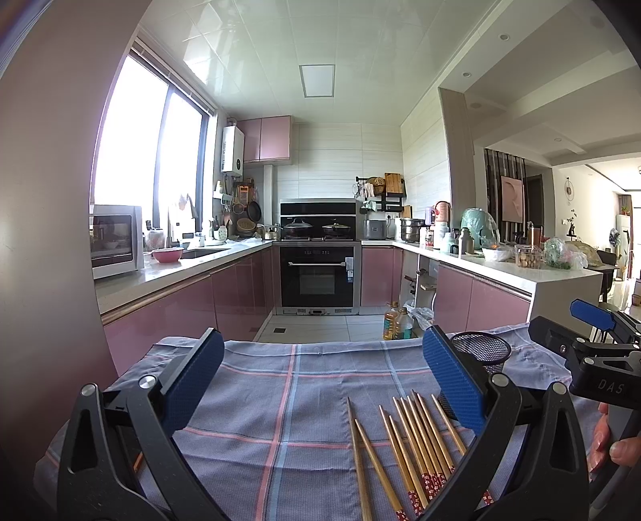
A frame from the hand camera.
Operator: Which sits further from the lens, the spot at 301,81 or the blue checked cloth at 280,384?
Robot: the spot at 301,81
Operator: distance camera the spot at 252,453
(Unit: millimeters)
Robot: 200 mm
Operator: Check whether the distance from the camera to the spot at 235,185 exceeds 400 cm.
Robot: nope
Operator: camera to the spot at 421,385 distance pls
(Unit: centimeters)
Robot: 32.7 cm
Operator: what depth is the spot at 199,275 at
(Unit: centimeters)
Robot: 102.9 cm
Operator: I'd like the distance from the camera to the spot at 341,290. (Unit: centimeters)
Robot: 256.8 cm
